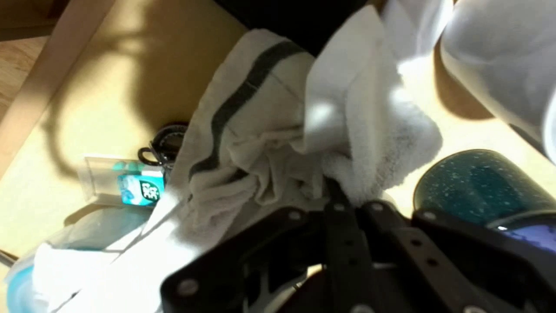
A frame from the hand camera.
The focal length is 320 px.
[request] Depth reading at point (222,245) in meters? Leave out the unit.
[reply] 0.103
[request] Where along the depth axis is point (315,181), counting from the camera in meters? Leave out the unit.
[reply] 0.169
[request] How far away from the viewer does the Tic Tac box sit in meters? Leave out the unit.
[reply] 0.290
